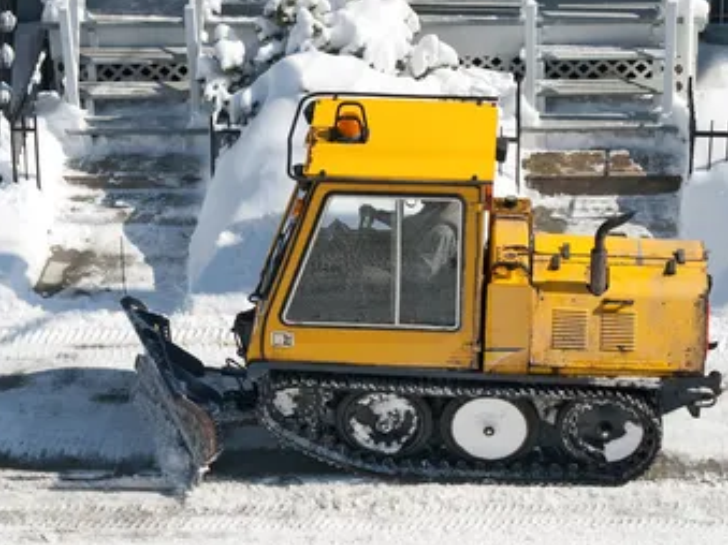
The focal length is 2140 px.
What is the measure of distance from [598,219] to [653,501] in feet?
14.2

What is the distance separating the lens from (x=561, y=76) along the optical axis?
17944mm

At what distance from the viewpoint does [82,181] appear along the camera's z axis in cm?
1691

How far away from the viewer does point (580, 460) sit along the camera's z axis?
39.8 ft

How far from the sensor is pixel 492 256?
11853 mm

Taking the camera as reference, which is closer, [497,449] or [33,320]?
[497,449]

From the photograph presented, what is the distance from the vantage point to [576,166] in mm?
16867

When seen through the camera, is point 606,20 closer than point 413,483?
No

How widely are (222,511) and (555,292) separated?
88.3 inches

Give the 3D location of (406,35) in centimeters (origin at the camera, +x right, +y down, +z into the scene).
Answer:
(34, -190, 1711)

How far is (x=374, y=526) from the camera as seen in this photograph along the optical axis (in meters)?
11.8

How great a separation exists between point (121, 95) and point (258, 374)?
622cm

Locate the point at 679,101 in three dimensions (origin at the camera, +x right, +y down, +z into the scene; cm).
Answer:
(257, -139, 1739)

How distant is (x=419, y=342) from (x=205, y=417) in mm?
1299

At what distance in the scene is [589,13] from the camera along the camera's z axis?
17.9m

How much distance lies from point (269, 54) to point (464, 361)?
568 cm

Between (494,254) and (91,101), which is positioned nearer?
(494,254)

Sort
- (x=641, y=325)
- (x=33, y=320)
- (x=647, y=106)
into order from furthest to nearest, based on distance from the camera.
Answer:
(x=647, y=106), (x=33, y=320), (x=641, y=325)

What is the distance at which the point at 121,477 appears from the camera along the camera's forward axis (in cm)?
1240

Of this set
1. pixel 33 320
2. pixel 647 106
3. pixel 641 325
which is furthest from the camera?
pixel 647 106

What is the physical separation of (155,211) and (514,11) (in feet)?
11.8

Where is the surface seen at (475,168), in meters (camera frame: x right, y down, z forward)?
(0.61, -0.57, 11.59)

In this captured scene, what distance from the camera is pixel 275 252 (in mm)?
12138
